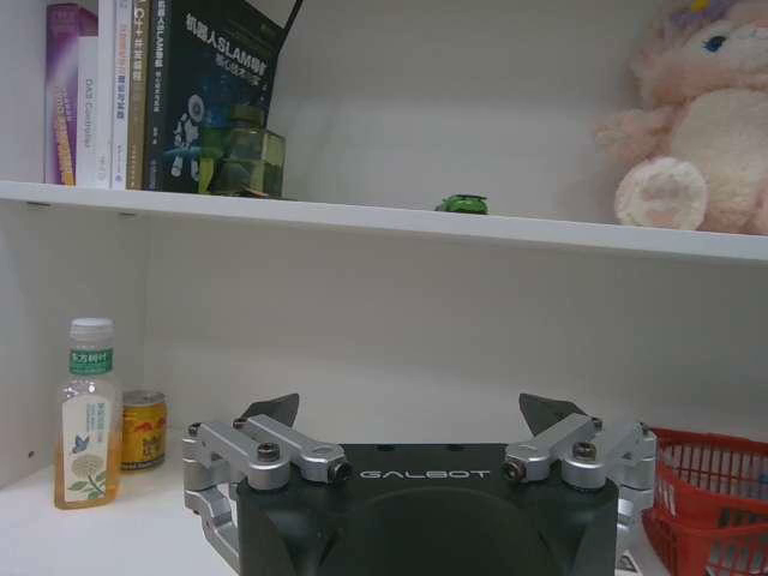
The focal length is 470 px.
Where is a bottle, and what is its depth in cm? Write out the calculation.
Location: (84, 414)
Edge pixels: (85, 507), (95, 318)
Size in the image = √((95 - 85)² + (507 - 318)²) = 189 px
Actual size ≈ 20.3 cm
Distance = focal length × actual size / size in the image = 470 × 20.3 / 189 = 50.5 cm
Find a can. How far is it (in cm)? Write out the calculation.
Location: (142, 430)
Edge pixels: (143, 468), (145, 391)
Size in the image = √((145 - 143)² + (468 - 391)²) = 77 px
Actual size ≈ 9.8 cm
Distance = focal length × actual size / size in the image = 470 × 9.8 / 77 = 59.8 cm
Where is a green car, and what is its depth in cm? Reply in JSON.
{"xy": [462, 204], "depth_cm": 44.3}
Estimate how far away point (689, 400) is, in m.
0.59
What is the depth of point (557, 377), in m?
0.62
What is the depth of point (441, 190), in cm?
62.7
